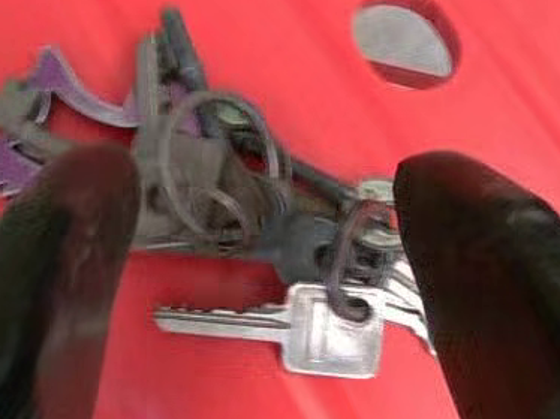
How much farther the spot at (x=35, y=75) is than the spot at (x=23, y=264) from the camera: 9.2 cm.
